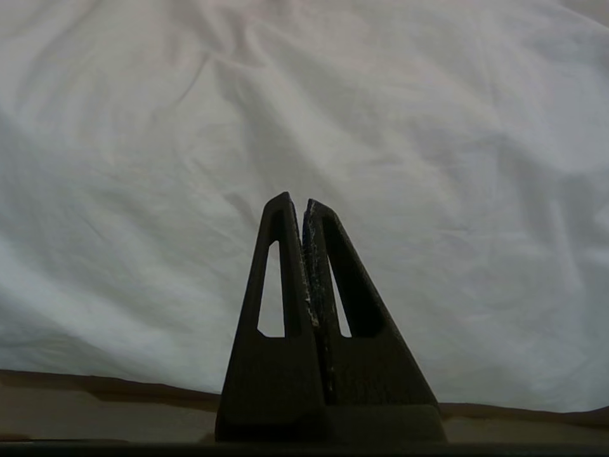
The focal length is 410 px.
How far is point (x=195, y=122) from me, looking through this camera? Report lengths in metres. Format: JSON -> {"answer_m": 0.301}
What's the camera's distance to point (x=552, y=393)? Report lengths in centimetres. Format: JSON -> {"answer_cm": 35.2}
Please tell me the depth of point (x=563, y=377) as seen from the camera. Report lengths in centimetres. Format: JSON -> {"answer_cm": 34.4}
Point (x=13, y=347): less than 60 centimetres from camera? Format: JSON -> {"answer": true}
